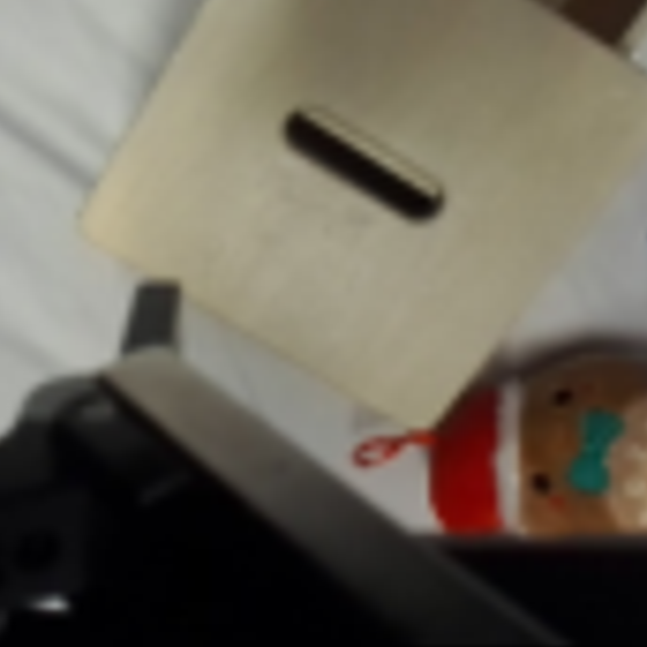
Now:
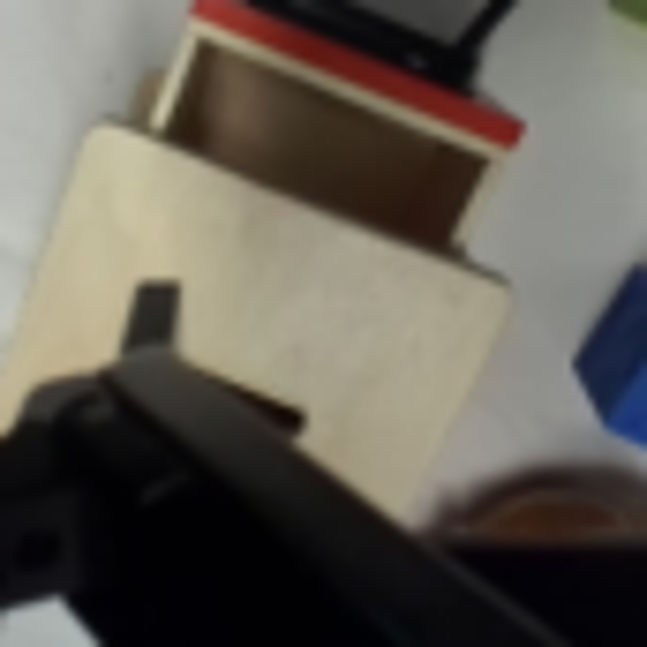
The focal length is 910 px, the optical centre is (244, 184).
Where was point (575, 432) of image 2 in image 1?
[642, 304]
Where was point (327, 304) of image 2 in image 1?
[490, 84]
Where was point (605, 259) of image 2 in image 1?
out of view
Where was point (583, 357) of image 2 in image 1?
out of view
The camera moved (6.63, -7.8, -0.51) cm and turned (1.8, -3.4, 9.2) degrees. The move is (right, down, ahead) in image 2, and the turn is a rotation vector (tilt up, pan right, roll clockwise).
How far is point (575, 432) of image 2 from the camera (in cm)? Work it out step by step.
Match in image 1: (642, 304)
Lens distortion: small
Corrected for the turn = (642, 304) rotated by (-1.8, 3.4, -9.2) degrees = (727, 265)
Disparity in y = 265 - 432 = -167 px
Pixels from centre = 265 - 184 = 81 px
Depth = (focal length · move down - pixels from centre · move ahead) / disparity = (910 · (-7.8) - 81 · (-0.51)) / (-167) = (-7098 - (-41.31)) / (-167) = -7056.69 / (-167) = 42.3 cm
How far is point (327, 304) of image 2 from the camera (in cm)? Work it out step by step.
Match in image 1: (490, 84)
Lens distortion: small
Corrected for the turn = (490, 84) rotated by (-1.8, 3.4, -9.2) degrees = (530, 68)
Disparity in y = 68 - 304 = -236 px
Pixels from centre = 68 - 184 = -116 px
Depth = (focal length · move down - pixels from centre · move ahead) / disparity = (910 · (-7.8) - (-116) · (-0.51)) / (-236) = (-7098 - 59.16) / (-236) = -7157.16 / (-236) = 30.3 cm
